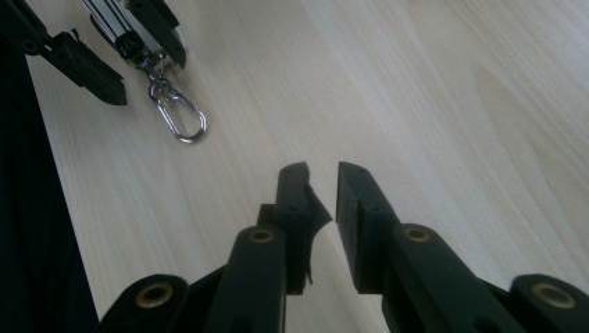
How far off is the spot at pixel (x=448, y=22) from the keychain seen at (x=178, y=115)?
around 6.6 inches
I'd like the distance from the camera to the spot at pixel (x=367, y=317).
around 5.7 inches
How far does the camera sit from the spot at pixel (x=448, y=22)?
around 6.7 inches
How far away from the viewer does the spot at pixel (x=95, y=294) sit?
around 6.6 inches
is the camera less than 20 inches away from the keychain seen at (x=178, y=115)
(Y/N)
Y
